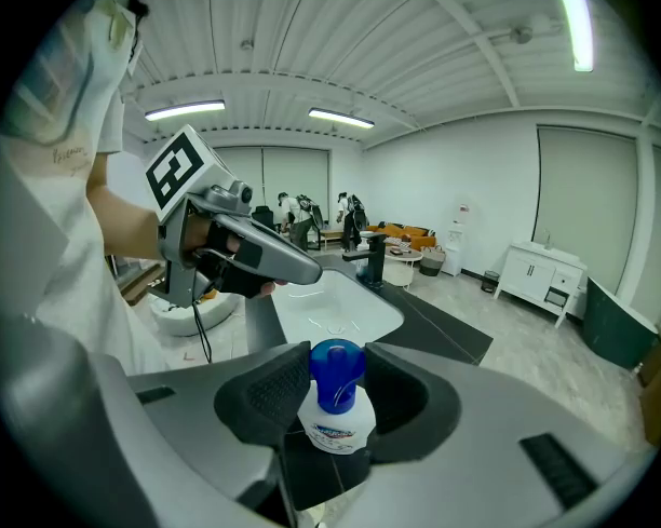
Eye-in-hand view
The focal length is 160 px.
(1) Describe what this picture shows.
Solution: A gripper holds a white bottle with a blue top near a sink in a black countertop, while a person on the left holds another gripper device and others stand in the background of a white room.
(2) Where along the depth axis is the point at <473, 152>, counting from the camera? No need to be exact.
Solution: The point at <473, 152> sits about 190 cm away.
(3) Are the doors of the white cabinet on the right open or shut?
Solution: Shut
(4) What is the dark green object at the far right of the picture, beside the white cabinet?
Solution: It looks like a bathtub.
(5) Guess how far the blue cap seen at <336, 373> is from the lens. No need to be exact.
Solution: It's about 10 cm away.
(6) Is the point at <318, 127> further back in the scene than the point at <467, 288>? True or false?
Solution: true
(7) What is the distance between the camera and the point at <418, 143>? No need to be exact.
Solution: About 281 cm from the camera.
